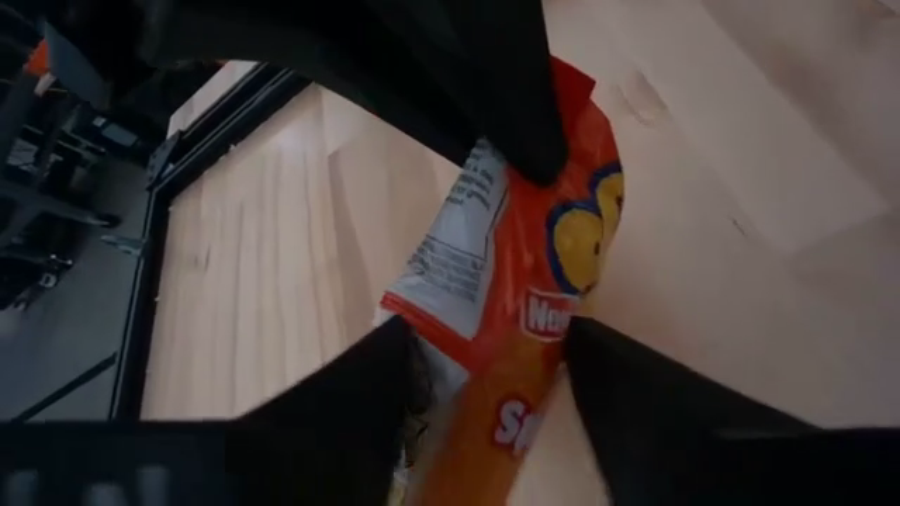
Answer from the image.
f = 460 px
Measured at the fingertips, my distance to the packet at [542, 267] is 1.0 in.
